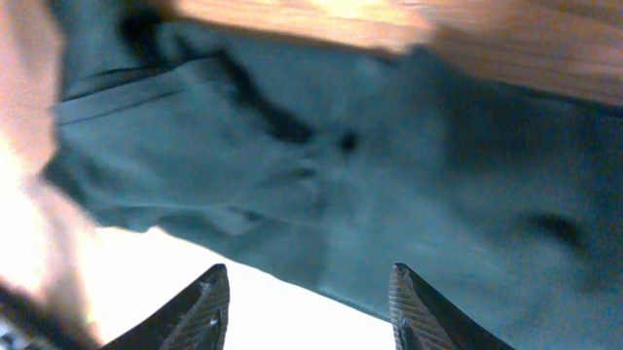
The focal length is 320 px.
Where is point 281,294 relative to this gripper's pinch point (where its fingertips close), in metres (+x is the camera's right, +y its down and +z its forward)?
(-0.020, 0.054, 0.138)

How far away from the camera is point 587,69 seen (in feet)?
0.448

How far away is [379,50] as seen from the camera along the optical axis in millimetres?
169

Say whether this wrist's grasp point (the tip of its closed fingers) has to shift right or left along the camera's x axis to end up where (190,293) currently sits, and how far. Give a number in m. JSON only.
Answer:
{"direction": "left", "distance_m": 0.027}

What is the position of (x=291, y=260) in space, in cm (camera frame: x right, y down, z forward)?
(-1.2, 6.1, 22.2)

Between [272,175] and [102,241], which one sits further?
[102,241]

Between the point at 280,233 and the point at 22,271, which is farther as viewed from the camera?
the point at 22,271

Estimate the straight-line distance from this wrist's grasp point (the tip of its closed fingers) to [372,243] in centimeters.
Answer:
10.8

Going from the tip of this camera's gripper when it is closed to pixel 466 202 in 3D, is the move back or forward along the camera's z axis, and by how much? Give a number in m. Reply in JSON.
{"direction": "forward", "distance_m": 0.069}

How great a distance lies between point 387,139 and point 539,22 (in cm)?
8.4

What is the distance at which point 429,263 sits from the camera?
0.183 meters

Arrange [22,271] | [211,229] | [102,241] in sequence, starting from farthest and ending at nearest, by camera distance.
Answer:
[22,271] > [102,241] > [211,229]

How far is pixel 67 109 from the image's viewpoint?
0.230 m

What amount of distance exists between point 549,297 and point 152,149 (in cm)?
25.3

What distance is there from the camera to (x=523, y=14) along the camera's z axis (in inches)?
5.56

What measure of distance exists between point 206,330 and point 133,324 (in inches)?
12.17

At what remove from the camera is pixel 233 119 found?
200mm

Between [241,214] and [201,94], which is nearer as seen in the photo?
[201,94]

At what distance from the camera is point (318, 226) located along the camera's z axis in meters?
0.207

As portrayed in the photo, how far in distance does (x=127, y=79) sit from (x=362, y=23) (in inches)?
6.39

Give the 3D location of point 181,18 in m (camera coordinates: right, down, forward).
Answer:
(-0.087, -0.106, 0.216)

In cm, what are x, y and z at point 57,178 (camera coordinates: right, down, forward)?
(-21.9, 0.4, 27.3)

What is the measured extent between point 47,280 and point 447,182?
0.453 meters

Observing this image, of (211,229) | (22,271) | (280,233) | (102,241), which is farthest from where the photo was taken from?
(22,271)

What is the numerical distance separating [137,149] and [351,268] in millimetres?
169

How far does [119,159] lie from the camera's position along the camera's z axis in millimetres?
231

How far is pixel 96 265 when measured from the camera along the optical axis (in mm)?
323
